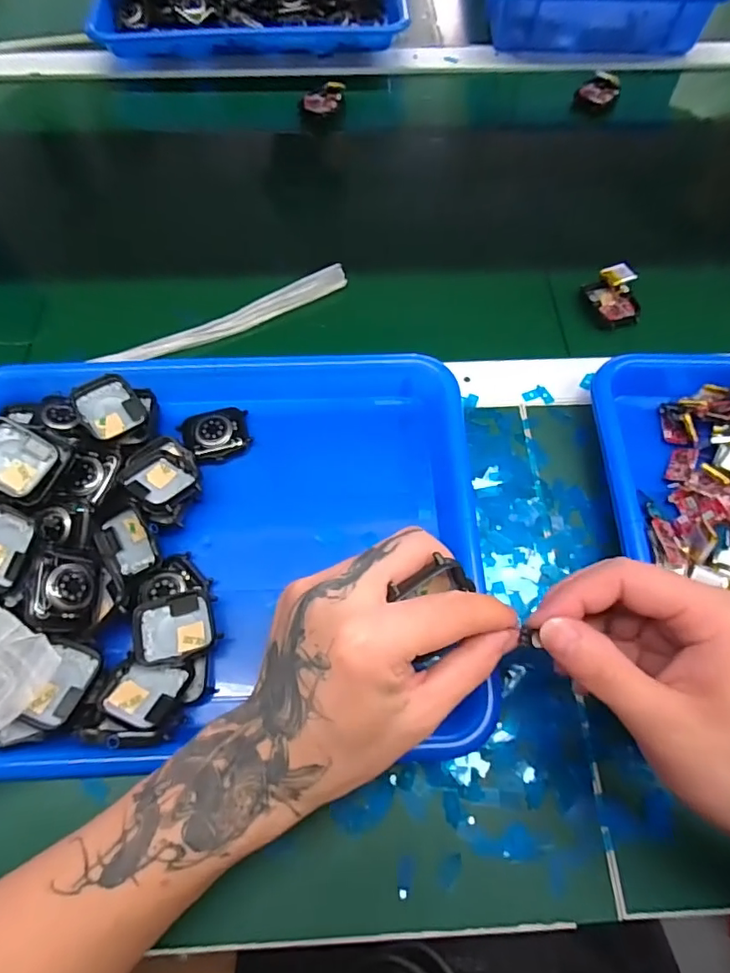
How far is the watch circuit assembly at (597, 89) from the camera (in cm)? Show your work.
Endpoints: (574, 93), (620, 93)
Actual span ≈ 4.8 cm
Span in the image = 620 − 574 = 46 px
Focal length ≈ 530 px
Distance = focal length × actual span / span in the image = 530 × 4.8 / 46 = 55.3 cm
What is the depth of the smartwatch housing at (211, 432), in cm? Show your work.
Endpoints: (182, 442), (247, 426)
Actual span ≈ 4.6 cm
Span in the image = √((247 − 182)² + (442 − 426)²) = 67 px
Distance = focal length × actual span / span in the image = 530 × 4.6 / 67 = 36.4 cm
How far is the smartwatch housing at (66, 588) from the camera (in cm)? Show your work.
Endpoints: (61, 552), (61, 635)
Actual span ≈ 4.5 cm
Span in the image = 635 − 552 = 83 px
Distance = focal length × actual span / span in the image = 530 × 4.5 / 83 = 28.7 cm
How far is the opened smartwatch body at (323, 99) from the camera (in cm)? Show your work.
Endpoints: (302, 110), (345, 85)
Actual span ≈ 5.1 cm
Span in the image = √((345 − 302)² + (110 − 85)²) = 50 px
Distance = focal length × actual span / span in the image = 530 × 5.1 / 50 = 54.1 cm
